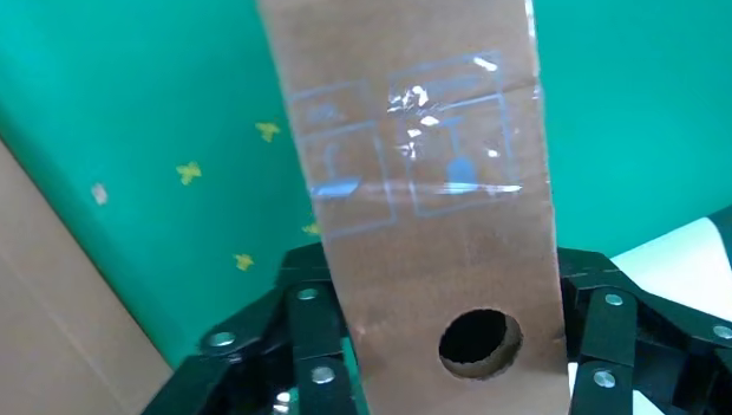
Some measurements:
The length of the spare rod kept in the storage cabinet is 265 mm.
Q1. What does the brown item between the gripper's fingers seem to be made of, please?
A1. Brown cardboard

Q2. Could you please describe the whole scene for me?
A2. A black gripper holds a brown piece with a round hole and faint blue printed symbols, partly covered by shiny clear tape. Behind it is a bright green surface with a few small yellow marks. A plain brown area is at the left, and something white shows at the lower right.

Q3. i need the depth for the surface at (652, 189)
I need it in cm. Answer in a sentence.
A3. Looking through the camera, the surface at (652, 189) is about 38.6 centimeters away.

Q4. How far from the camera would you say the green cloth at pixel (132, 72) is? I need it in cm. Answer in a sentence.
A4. The range from the camera to the green cloth at pixel (132, 72) is 31.6 centimeters.

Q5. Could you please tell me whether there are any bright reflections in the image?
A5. Yes, there are bright glints of light on the clear tape.

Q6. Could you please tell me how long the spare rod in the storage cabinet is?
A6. The spare rod is 265 mm long.

